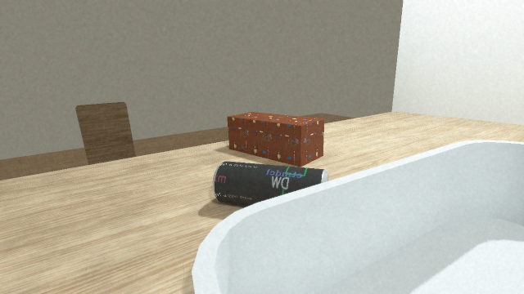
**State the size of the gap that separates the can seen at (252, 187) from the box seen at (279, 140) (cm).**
11.7 cm

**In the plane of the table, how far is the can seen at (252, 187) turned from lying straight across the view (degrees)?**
19 deg

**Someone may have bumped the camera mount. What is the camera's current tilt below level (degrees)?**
16 deg

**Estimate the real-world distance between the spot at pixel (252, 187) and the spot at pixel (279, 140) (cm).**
18.8 cm

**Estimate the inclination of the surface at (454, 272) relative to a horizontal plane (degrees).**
0 deg

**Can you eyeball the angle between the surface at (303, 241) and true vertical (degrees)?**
0 deg

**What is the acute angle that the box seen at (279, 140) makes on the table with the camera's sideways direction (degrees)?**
42 deg

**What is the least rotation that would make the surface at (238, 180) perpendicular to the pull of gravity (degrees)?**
58 deg

